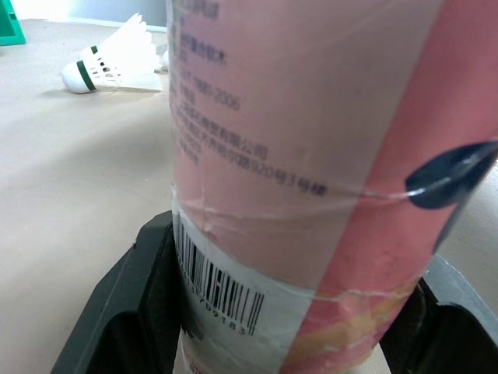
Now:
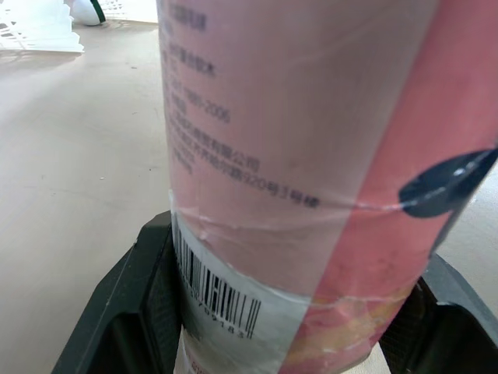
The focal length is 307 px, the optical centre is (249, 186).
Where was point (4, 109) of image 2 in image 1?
[90, 132]
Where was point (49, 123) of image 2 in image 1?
[119, 143]
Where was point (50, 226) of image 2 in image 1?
[96, 214]
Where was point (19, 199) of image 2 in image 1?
[80, 194]
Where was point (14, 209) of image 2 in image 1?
[74, 200]
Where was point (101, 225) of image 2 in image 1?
[134, 218]
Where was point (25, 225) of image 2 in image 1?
[78, 211]
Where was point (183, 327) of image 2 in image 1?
on the gripper
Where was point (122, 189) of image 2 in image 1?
[159, 194]
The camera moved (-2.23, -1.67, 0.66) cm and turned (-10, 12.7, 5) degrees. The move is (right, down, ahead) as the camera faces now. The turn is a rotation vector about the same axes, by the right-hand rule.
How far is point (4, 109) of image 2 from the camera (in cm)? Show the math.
Match in image 1: (90, 132)
Lens distortion: small
Corrected for the turn = (90, 132) rotated by (10, -12.7, -5) degrees = (-29, 81)
Parallax in x = -29 − 4 = -33 px
Pixels from centre = -29 − 249 = -278 px
Depth = (focal length × move right − pixels from centre × move ahead) ÷ parallax = (307 × (-2.23) − (-278) × 0.66) ÷ (-33) = (-684.61 − (-183.48)) ÷ (-33) = -501.13 ÷ (-33) = 15.2 cm
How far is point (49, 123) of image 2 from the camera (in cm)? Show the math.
Match in image 1: (119, 143)
Lens distortion: small
Corrected for the turn = (119, 143) rotated by (10, -12.7, -5) degrees = (14, 93)
Parallax in x = 14 − 49 = -35 px
Pixels from centre = 14 − 249 = -235 px
Depth = (focal length × move right − pixels from centre × move ahead) ÷ parallax = (307 × (-2.23) − (-235) × 0.66) ÷ (-35) = (-684.61 − (-155.1)) ÷ (-35) = -529.51 ÷ (-35) = 15.1 cm
